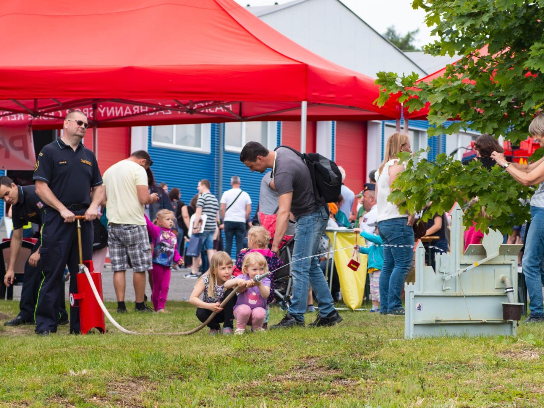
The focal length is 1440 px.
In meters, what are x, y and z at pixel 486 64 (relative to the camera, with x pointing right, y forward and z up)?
(2.05, 13.67, 1.33)

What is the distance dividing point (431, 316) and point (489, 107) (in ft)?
10.3

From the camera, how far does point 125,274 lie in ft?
55.6

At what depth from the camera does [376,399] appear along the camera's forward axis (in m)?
7.51

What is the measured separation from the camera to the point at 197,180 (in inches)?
1629

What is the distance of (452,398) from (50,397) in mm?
2197

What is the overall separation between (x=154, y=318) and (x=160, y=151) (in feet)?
80.8

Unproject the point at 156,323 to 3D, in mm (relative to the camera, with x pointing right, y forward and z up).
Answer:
(-1178, 14605, -1217)

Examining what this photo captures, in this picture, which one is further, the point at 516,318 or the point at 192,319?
the point at 192,319

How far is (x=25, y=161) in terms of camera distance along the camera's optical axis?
2069 cm

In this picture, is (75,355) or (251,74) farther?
(251,74)

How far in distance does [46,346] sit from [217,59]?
216 inches

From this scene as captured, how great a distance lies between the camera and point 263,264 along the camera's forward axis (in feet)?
39.9

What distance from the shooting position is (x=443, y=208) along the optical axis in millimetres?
13624

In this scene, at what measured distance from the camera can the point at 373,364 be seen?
8880mm

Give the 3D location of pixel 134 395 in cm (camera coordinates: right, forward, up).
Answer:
(-77, 806, -107)

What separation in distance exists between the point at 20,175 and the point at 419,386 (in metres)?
28.7

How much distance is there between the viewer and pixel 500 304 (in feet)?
36.8

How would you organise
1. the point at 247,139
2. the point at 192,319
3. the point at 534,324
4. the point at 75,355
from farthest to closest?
1. the point at 247,139
2. the point at 192,319
3. the point at 534,324
4. the point at 75,355

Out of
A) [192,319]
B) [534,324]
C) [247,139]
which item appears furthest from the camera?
[247,139]

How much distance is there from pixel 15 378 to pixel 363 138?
42325 millimetres

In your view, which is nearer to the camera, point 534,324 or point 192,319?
point 534,324

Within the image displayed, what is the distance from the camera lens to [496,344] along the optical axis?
389 inches
